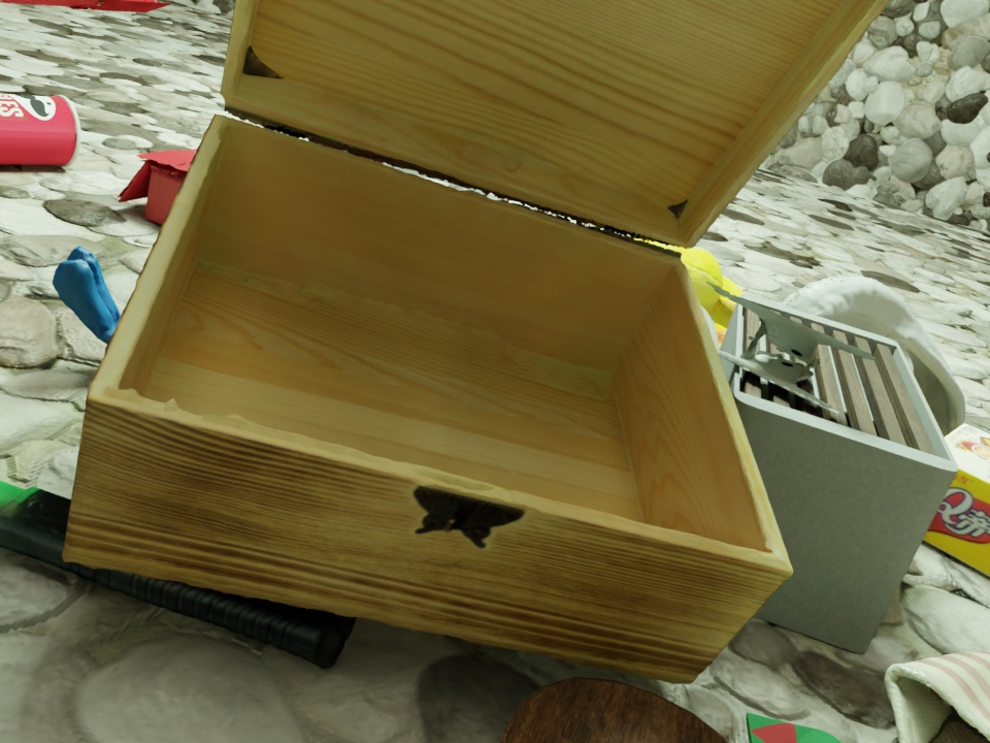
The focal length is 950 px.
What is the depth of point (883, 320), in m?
0.728
